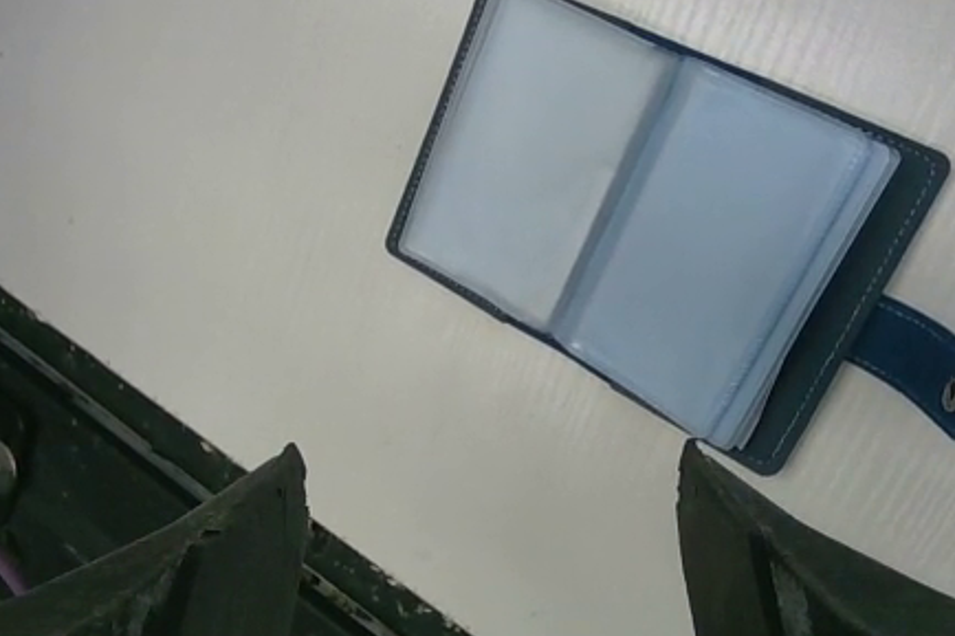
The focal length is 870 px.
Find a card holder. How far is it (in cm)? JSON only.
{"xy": [667, 214], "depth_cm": 25.8}
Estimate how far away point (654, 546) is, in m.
0.286
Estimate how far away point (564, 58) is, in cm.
26.8
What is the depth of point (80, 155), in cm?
39.6
